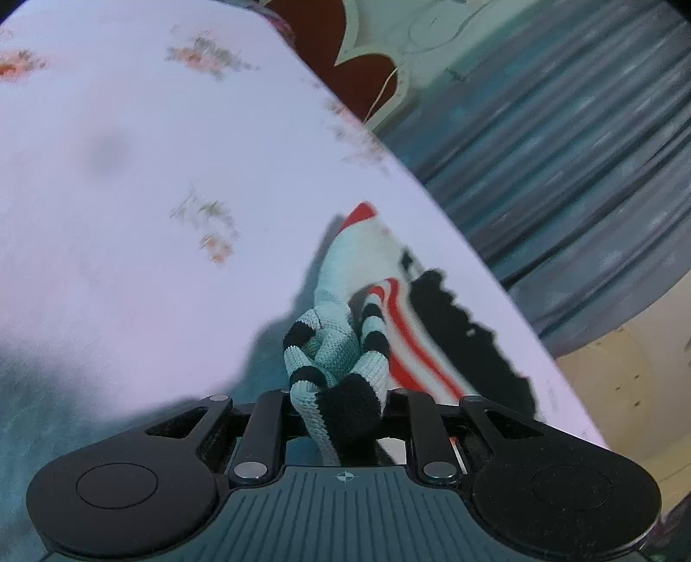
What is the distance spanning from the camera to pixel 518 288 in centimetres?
143.7

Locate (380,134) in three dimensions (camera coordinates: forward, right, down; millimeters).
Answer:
(1448, 177, -810)

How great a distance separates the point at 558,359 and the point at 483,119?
136.9 cm

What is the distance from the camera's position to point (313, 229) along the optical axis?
23.3 centimetres

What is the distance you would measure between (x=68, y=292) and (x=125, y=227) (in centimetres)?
4.5

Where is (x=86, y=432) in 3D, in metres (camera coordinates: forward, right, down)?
(0.074, -0.085, 0.044)

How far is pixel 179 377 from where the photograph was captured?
4.37 inches

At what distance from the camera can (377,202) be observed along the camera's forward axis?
345mm

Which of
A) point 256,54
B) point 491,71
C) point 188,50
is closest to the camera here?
point 188,50

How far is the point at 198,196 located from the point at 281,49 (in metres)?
0.456

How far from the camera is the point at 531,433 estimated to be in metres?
0.071

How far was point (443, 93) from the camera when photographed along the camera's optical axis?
1237 millimetres

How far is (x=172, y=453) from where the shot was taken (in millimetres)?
61

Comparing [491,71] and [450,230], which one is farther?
[491,71]

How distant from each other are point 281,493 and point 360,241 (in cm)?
17.9

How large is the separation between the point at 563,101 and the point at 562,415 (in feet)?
4.579

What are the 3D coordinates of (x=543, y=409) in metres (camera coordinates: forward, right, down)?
(0.402, 0.300, 0.166)

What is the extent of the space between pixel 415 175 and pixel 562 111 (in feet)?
2.705

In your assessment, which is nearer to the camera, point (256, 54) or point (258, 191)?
point (258, 191)

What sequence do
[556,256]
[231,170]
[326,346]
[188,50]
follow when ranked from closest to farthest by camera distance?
[326,346]
[231,170]
[188,50]
[556,256]

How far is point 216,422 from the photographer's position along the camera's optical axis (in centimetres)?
8.0

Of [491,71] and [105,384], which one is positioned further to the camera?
[491,71]

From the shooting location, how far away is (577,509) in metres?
0.040
